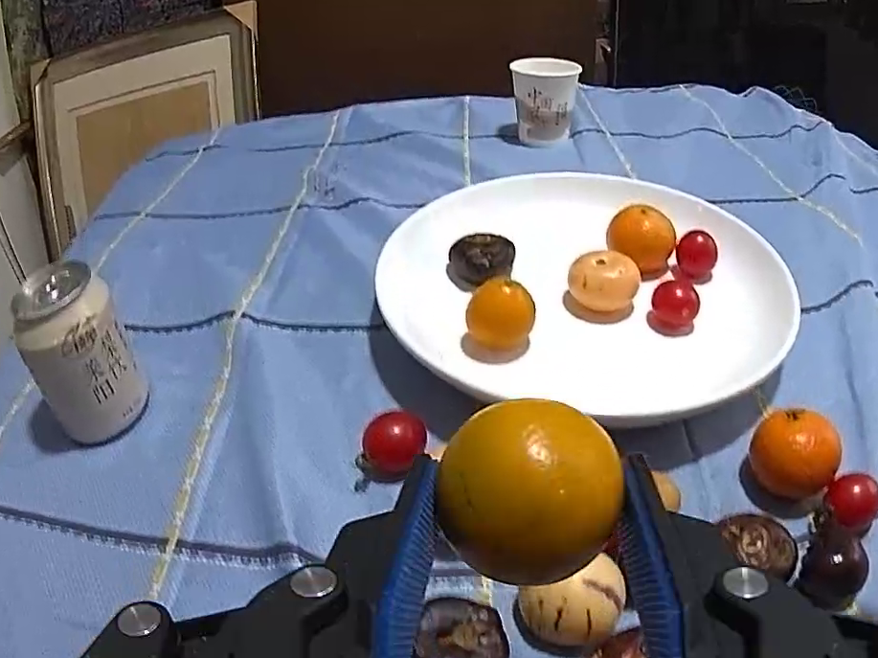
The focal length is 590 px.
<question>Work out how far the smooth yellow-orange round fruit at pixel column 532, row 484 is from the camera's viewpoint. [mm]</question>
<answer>100</answer>
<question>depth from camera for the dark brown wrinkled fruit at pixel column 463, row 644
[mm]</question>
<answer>187</answer>
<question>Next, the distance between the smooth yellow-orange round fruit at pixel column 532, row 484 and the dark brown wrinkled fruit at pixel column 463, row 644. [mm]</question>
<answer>123</answer>
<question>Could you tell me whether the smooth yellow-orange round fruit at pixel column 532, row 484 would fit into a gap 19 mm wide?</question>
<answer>No.</answer>
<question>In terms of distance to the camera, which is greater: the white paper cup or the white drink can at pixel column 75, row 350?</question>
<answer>white paper cup</answer>
